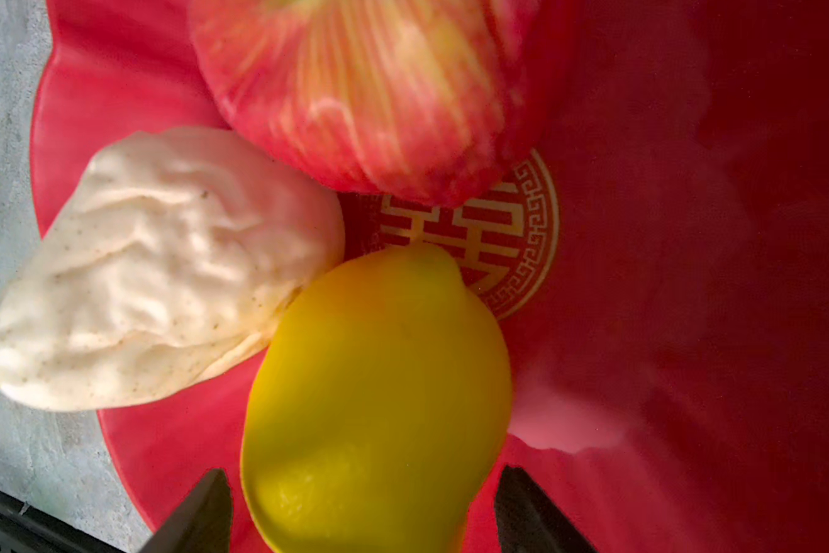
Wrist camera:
If I'm looking into the lens and want the beige pear at (160, 275) moved next to the red apple at (361, 43), do I move it to my right or left?
A) left B) right
Answer:
A) left
Reading across the image the way English is read, which one comes earlier, the beige pear at (160, 275) or the red apple at (361, 43)?
A) the red apple B) the beige pear
Answer:
B) the beige pear
If a photographer sorted just the red apple at (361, 43) and the beige pear at (160, 275) into near and far layers, would the red apple at (361, 43) go in the foreground or the background?
A) the foreground B) the background
Answer:
A) the foreground
